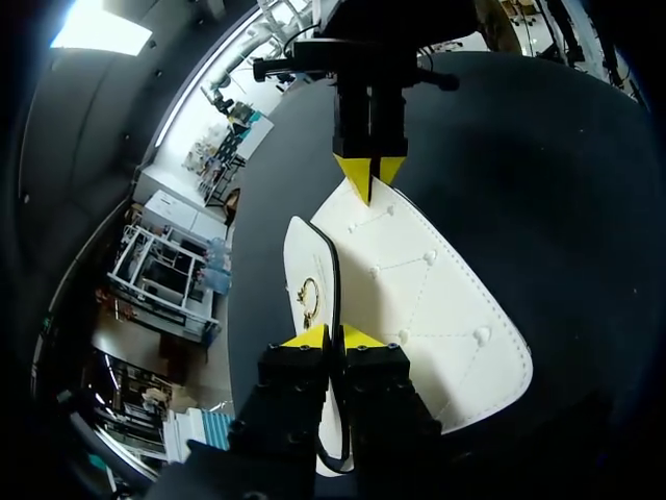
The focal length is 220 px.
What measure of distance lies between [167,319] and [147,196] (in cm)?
356.4

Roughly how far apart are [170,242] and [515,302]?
4.488 meters

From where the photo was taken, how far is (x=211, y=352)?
8.928 feet

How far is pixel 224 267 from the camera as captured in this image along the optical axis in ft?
10.406

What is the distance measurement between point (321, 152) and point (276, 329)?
333 mm

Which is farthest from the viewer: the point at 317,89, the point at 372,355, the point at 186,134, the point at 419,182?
the point at 186,134

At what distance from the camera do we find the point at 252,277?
406 millimetres

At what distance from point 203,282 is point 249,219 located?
9.475 feet

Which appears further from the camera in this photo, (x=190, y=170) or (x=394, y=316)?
(x=190, y=170)

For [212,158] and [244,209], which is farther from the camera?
[212,158]

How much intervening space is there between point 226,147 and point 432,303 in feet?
17.804

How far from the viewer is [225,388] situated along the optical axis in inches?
78.96

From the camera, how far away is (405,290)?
0.366 feet

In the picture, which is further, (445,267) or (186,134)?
(186,134)

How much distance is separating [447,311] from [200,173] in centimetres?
606.4

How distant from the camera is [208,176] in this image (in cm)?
458.5

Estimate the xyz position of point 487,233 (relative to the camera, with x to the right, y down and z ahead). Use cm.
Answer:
(11.2, -1.0, 13.1)

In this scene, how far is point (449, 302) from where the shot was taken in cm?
8.6

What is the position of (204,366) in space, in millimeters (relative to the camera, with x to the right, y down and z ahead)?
(-2083, 1922, 2762)

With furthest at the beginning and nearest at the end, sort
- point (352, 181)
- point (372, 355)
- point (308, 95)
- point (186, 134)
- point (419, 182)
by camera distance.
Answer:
point (186, 134)
point (308, 95)
point (419, 182)
point (352, 181)
point (372, 355)

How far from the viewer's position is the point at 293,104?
3.538 feet

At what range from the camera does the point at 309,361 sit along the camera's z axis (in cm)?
7.9

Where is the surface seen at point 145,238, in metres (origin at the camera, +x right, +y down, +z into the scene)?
(-3.545, -0.186, 3.046)
